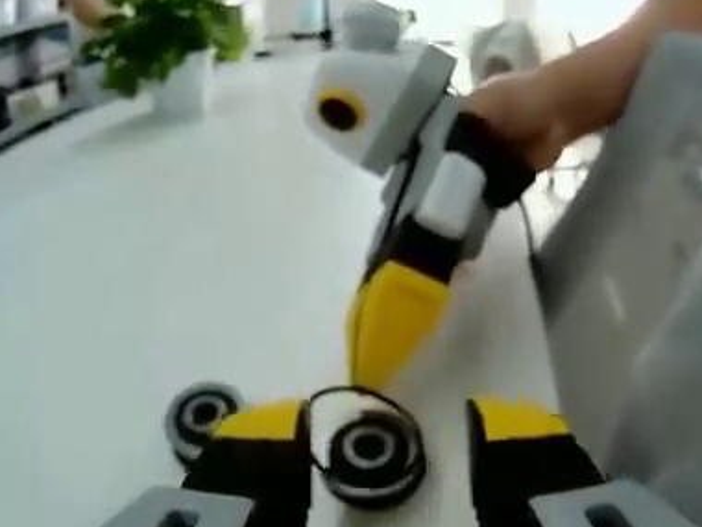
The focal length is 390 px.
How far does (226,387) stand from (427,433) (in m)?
0.09

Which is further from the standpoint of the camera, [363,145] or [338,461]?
[363,145]

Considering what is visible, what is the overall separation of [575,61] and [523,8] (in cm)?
504.7

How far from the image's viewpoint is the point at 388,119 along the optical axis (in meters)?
0.19

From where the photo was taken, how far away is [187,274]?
0.896 feet

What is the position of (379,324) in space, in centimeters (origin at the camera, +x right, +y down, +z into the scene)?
(1.0, 2.2, 14.3)

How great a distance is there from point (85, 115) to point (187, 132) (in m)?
0.66

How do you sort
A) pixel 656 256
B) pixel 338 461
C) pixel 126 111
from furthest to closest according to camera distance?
pixel 126 111
pixel 656 256
pixel 338 461

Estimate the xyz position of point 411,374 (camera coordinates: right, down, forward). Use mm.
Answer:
(30, 57, 193)

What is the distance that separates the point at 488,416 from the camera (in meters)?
0.10

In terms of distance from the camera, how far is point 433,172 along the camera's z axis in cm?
15.2

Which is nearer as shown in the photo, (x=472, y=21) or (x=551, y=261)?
(x=551, y=261)

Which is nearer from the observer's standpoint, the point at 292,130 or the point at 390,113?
the point at 390,113

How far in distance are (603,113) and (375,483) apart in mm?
243

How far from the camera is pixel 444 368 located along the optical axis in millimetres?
193

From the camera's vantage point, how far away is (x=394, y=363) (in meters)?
0.14

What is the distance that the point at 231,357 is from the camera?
208 millimetres

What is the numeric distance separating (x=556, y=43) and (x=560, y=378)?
521.2 cm

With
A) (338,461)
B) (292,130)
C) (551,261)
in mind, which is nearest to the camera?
(338,461)

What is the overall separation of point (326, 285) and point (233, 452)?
0.574ft

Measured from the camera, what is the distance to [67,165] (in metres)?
0.54

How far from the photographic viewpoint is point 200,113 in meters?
0.72

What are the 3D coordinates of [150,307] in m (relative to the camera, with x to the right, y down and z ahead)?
(-0.136, 0.033, 0.242)
